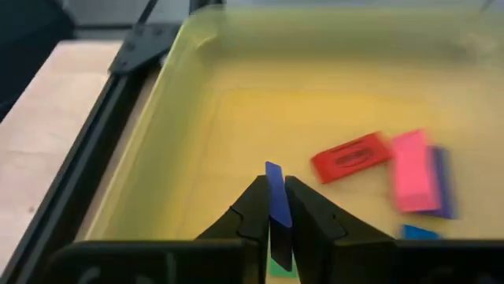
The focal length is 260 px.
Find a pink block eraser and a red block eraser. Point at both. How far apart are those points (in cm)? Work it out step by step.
Pink block eraser: at (415, 190), depth ≈ 15.4 cm
Red block eraser: at (365, 152), depth ≈ 17.3 cm
Offset in the image plane ≈ 3.2 cm
Depth offset = 17.3 - 15.4 = 1.9 cm
Distance = √(offset in the image plane² + depth offset²) = √(3.2² + 1.9²) = 3.7 cm
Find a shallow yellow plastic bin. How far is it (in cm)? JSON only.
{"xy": [284, 81], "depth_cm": 21.6}
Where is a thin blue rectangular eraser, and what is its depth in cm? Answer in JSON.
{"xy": [445, 212], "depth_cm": 15.0}
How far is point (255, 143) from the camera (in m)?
0.193
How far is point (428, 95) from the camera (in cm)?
19.4
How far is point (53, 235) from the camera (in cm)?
16.3
